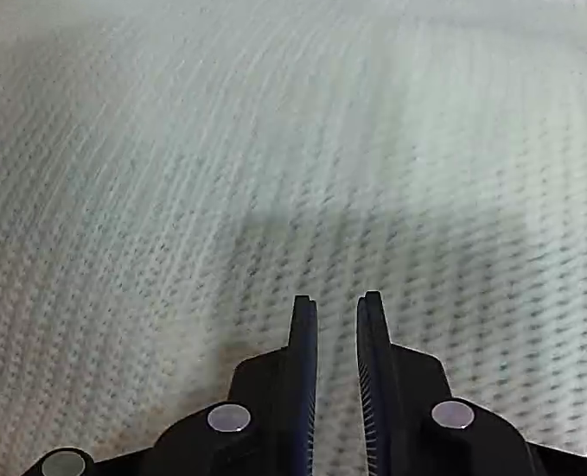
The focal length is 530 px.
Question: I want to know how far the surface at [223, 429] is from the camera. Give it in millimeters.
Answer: Approx. 79 mm

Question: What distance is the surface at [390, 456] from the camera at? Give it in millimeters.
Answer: Approx. 76 mm

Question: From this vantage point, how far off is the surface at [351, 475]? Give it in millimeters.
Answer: Approx. 127 mm

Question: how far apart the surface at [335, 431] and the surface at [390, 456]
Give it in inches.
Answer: Approx. 2.3 in

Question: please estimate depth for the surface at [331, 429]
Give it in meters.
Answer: Approx. 0.132 m

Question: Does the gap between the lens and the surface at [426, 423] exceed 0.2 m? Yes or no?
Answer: No

